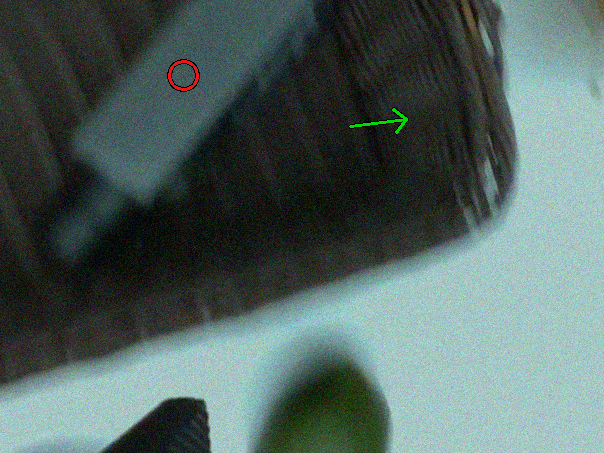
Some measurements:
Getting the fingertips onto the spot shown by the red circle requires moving 0.077 m left, 0.025 m up and 0.160 m forward.
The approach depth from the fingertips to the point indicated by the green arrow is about 0.192 m.
